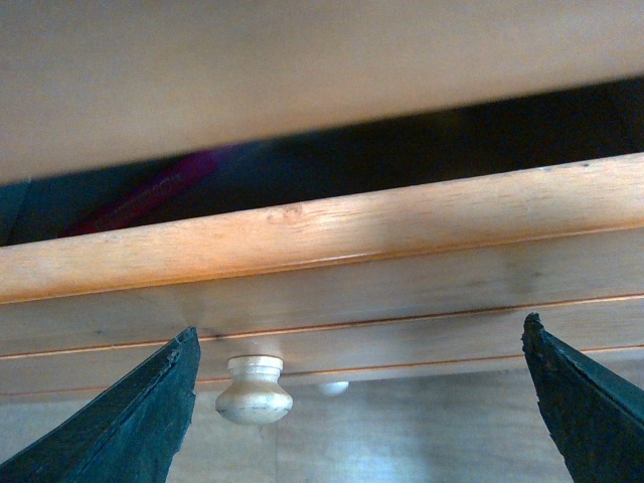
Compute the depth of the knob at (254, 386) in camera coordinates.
Its depth is about 11.0 cm.
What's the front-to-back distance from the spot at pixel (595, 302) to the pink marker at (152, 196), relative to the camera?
Something like 12.5 cm.
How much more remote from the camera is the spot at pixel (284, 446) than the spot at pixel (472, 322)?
My estimate is 32.8 cm.
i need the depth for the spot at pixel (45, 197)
Roughly 24.2 cm from the viewpoint.
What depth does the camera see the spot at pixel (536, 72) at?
The depth is 6.6 cm.
